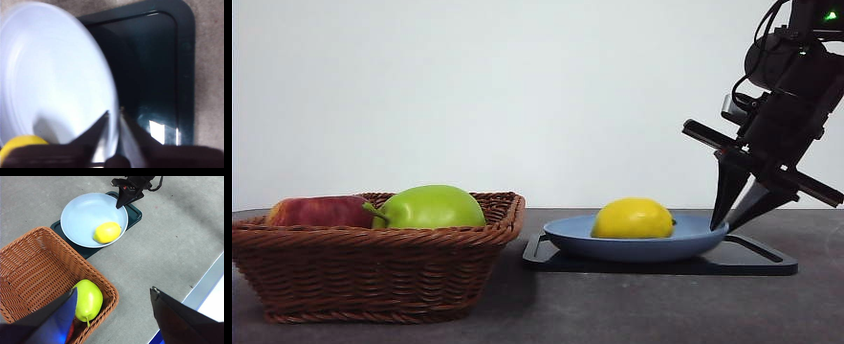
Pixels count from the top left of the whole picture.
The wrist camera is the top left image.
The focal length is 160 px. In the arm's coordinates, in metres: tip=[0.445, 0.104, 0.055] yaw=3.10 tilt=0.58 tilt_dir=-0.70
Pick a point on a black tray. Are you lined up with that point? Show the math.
Black tray: at (157, 70)
Going straight down, the gripper lands at: (120, 119)
Gap right in the picture ≈ 0.025 m
Gap up in the picture ≈ 0.042 m
Picture right, in the arm's axes = (cos(yaw), sin(yaw)) = (cos(3.10), sin(3.10)) = (-0.999, 0.042)
Picture up, in the arm's axes = (-sin(yaw), cos(yaw)) = (-0.042, -0.999)
Move = gap right × picture right + gap up × picture up = 0.025 × (-0.999, 0.042) + 0.042 × (-0.042, -0.999) = (-0.027, -0.041) m
Goal = tip + move = (0.445, 0.104) + (-0.027, -0.041) = (0.418, 0.063) m
Length of the move = √((-0.027)² + (-0.041)²) = 0.049 m
Lined up (within 0.02 m)? 0.049 ≥ 0.02, so no
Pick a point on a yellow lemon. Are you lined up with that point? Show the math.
Yellow lemon: at (21, 143)
Going straight down, the gripper lands at: (120, 119)
Gap right in the picture ≈ -0.099 m
Gap up in the picture ≈ -0.032 m
Picture right, in the arm's axes = (cos(yaw), sin(yaw)) = (cos(3.10), sin(3.10)) = (-0.999, 0.042)
Picture up, in the arm's axes = (-sin(yaw), cos(yaw)) = (-0.042, -0.999)
Move = gap right × picture right + gap up × picture up = -0.099 × (-0.999, 0.042) + (-0.032) × (-0.042, -0.999) = (0.100, 0.028) m
Goal = tip + move = (0.445, 0.104) + (0.100, 0.028) = (0.545, 0.132) m
Length of the move = √(0.100² + 0.028²) = 0.104 m
Lined up (within 0.02 m)? 0.104 ≥ 0.02, so no
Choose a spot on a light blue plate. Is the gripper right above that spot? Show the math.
Light blue plate: at (53, 70)
Going straight down, the gripper lands at: (120, 119)
Gap right in the picture ≈ -0.095 m
Gap up in the picture ≈ 0.043 m
Picture right, in the arm's axes = (cos(yaw), sin(yaw)) = (cos(3.10), sin(3.10)) = (-0.999, 0.042)
Picture up, in the arm's axes = (-sin(yaw), cos(yaw)) = (-0.042, -0.999)
Move = gap right × picture right + gap up × picture up = -0.095 × (-0.999, 0.042) + 0.043 × (-0.042, -0.999) = (0.093, -0.047) m
Goal = tip + move = (0.445, 0.104) + (0.093, -0.047) = (0.538, 0.057) m
Length of the move = √(0.093² + (-0.047)²) = 0.104 m
Lined up (within 0.02 m)? 0.104 ≥ 0.02, so no
